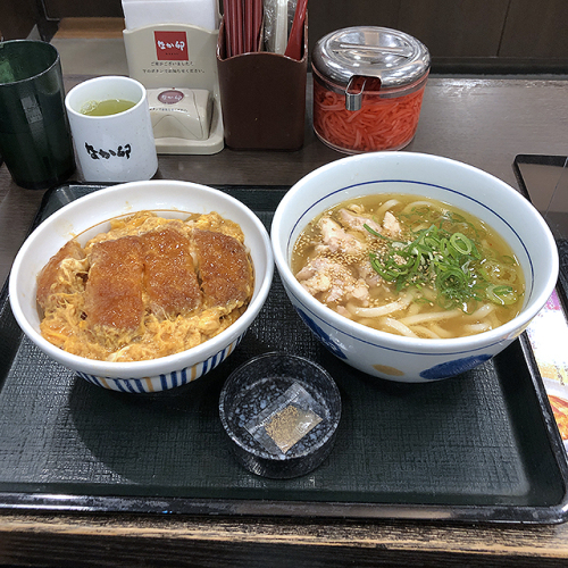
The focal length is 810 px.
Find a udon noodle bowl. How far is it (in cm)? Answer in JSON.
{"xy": [409, 267], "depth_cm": 53.5}
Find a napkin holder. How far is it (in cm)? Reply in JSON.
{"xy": [178, 75], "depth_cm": 73.3}
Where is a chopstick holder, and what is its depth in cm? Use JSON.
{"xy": [262, 97], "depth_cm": 67.9}
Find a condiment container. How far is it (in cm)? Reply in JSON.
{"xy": [280, 415], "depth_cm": 51.2}
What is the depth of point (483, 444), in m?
0.509
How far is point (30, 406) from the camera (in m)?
0.523
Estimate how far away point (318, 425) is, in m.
0.504
